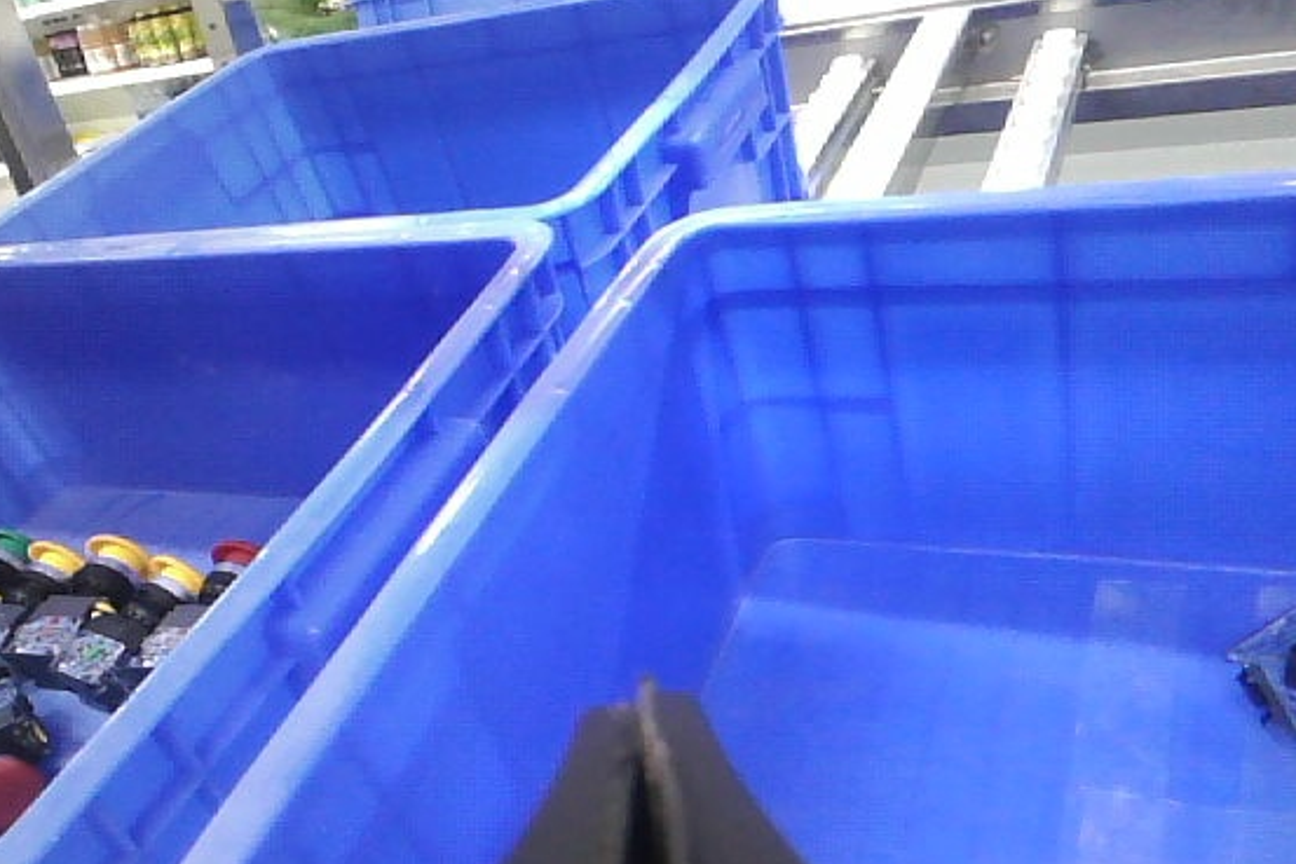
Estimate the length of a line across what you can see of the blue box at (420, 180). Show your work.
True size ≈ 46.2 cm
Edge pixels: (65, 238), (789, 121)
Size in the image = √((789 − 65)² + (238 − 121)²) = 733 px
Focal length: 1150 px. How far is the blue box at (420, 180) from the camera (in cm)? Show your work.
Distance from the camera = focal length × true size ÷ size in the image = 1150 × 46.2 ÷ 733 = 72.5 cm
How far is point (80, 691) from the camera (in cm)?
55.8
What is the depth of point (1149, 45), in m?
0.96
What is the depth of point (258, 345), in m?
0.57
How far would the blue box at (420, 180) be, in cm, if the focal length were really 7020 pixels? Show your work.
Distance from the camera = focal length × true size ÷ size in the image = 7020 × 46.2 ÷ 733 = 442.5 cm
